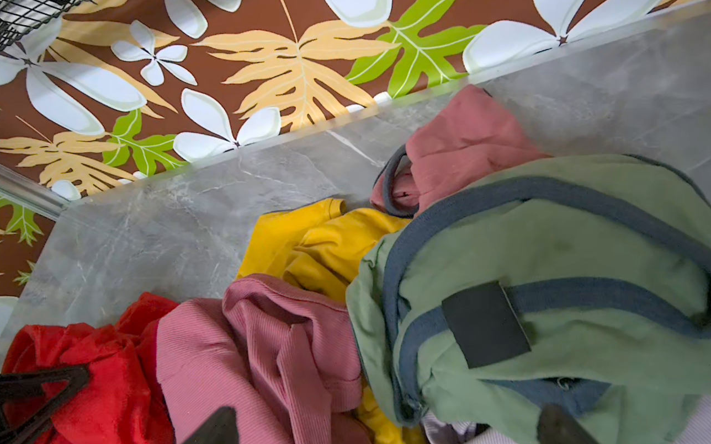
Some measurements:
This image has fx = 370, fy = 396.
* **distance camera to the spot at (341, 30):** 448 millimeters
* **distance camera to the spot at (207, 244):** 541 millimeters
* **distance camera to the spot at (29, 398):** 374 millimeters
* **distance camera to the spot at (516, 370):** 197 millimeters
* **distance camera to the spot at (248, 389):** 249 millimeters
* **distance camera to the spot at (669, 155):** 305 millimeters
